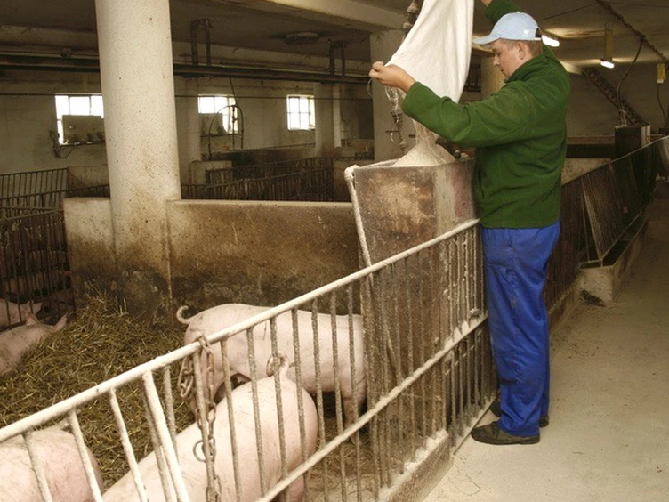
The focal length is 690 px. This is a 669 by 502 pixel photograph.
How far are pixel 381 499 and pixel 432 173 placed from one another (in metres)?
1.46

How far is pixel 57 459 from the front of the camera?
2567 mm

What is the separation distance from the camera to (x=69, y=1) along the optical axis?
8546mm

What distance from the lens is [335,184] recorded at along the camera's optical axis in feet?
31.5

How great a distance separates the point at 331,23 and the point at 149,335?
19.1ft

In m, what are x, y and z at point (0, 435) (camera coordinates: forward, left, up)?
(1.40, 0.68, -0.38)

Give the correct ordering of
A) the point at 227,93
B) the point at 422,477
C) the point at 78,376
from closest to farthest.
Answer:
1. the point at 422,477
2. the point at 78,376
3. the point at 227,93

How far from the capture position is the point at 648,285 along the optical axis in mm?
6713

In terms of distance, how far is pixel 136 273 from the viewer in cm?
512

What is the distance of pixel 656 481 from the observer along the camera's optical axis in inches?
127

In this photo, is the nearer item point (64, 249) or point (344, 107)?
point (64, 249)

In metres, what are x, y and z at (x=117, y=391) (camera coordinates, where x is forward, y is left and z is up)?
(4.06, 1.28, -0.83)

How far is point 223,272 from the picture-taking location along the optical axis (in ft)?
15.7

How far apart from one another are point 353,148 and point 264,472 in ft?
41.9

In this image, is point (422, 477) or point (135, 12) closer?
point (422, 477)

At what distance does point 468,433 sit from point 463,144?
154 cm

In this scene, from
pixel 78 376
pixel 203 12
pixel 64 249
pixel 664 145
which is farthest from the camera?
pixel 664 145

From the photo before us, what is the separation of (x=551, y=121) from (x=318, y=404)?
187 cm

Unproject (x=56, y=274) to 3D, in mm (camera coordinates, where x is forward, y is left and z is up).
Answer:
(6170, 2512, -213)

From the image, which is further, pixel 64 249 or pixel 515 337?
pixel 64 249

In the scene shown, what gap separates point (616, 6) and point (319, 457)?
9.57 m

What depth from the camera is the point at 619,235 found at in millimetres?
7536

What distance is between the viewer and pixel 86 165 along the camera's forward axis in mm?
13379
